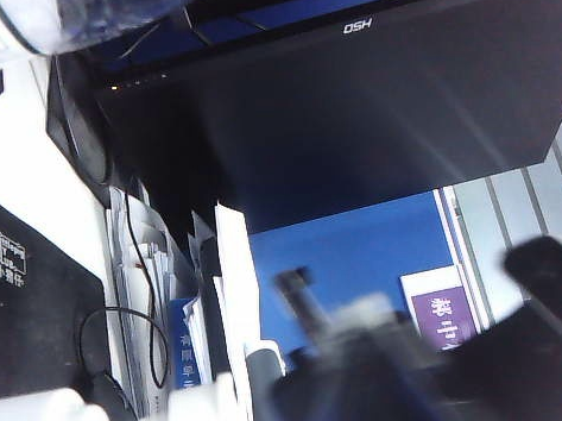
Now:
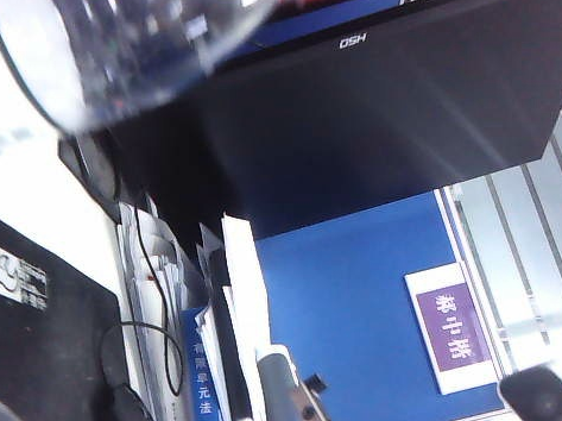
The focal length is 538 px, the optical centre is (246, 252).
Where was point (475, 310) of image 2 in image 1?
[471, 315]
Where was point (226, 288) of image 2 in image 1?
[216, 278]
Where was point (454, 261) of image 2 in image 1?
[451, 263]
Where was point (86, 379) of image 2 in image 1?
[63, 364]
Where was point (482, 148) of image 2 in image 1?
[485, 148]
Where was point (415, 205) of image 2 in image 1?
[414, 205]
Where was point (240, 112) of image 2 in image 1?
[238, 96]
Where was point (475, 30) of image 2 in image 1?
[484, 21]
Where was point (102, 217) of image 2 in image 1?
[91, 199]
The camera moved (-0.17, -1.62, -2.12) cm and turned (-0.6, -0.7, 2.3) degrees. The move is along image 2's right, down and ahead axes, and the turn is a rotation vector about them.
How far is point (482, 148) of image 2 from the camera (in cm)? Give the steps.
Same point in image 1: (485, 148)
Lens distortion: small
Corrected for the turn = (485, 148) rotated by (0.6, 0.7, -2.3) degrees = (489, 132)
Parallax in y = 132 - 148 = -16 px
Pixels from centre = 132 - 252 = -120 px
Depth = (focal length * move down - pixels from centre * move ahead) / parallax = (538 * (-1.62) - (-120) * (-2.12)) / (-16) = (-871.56 - 254.4) / (-16) = -1125.96 / (-16) = 70.4 cm
